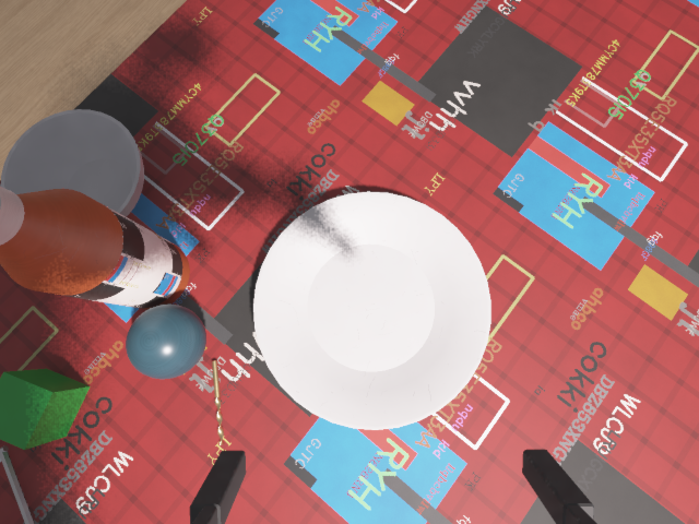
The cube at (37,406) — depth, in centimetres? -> About 28.6 cm
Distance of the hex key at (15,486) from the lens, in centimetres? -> About 31.0 cm
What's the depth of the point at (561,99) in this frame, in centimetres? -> About 37.7 cm
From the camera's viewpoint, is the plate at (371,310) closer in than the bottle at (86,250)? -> No
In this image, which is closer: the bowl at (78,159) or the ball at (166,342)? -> The ball
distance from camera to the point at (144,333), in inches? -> About 11.1 in
